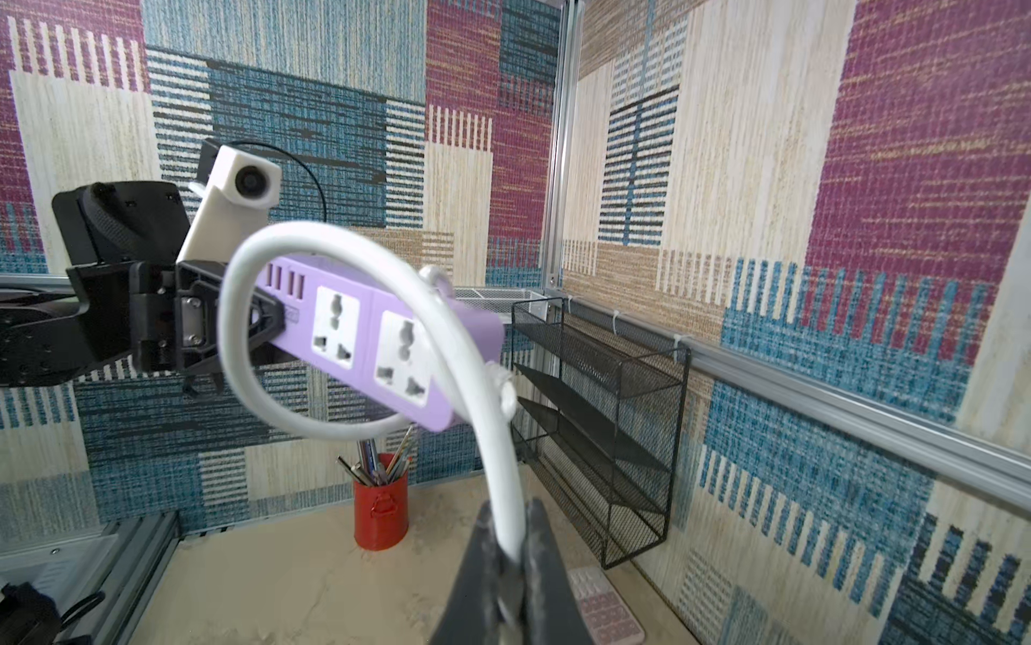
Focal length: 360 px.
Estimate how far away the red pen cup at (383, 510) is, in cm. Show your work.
Actual size ≈ 8.7 cm
Opposite edges: (354, 510), (407, 510)
Size in pixels = 407 − 354 = 53 px
Distance from the camera = focal length × actual size ÷ size in pixels = 360 × 8.7 ÷ 53 = 59.1 cm
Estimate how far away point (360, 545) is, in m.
0.623
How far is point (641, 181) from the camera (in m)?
0.597
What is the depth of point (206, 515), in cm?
68.9
